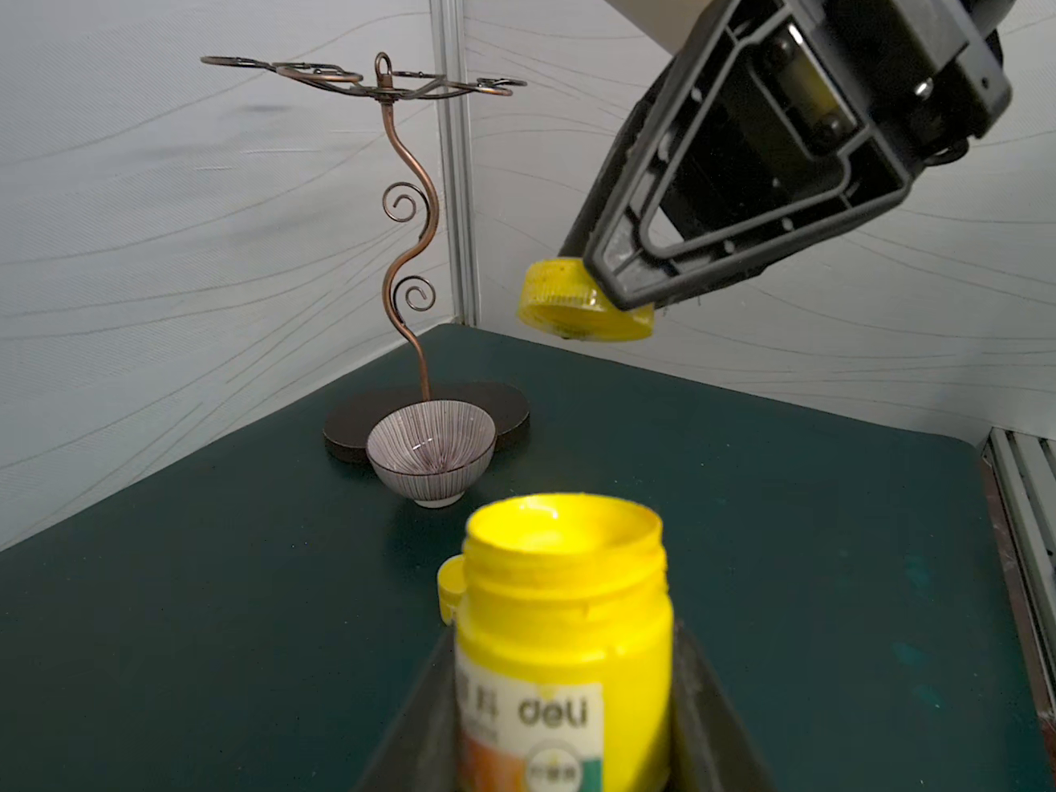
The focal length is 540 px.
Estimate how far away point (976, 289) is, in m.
0.553
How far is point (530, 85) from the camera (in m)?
0.722
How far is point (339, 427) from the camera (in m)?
0.562
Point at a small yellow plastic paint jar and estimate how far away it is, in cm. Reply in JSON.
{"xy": [562, 648], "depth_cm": 6.8}
